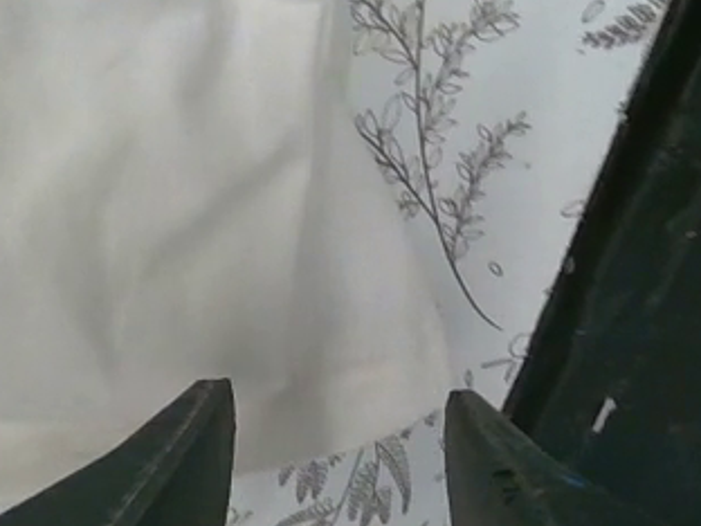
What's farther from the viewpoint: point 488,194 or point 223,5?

Point 488,194.

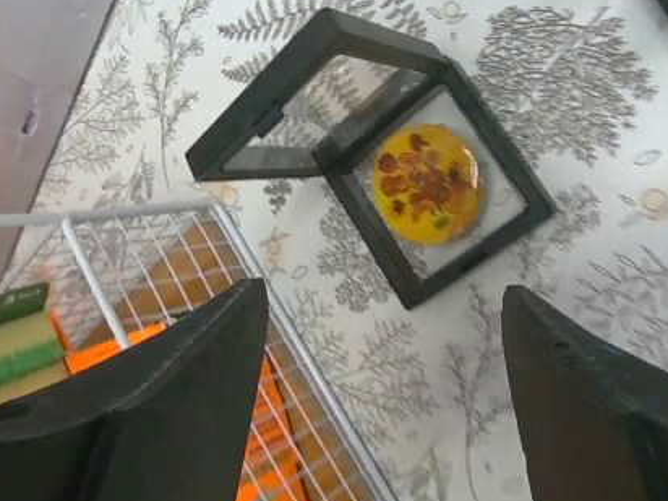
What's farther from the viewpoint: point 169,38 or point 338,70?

Point 169,38.

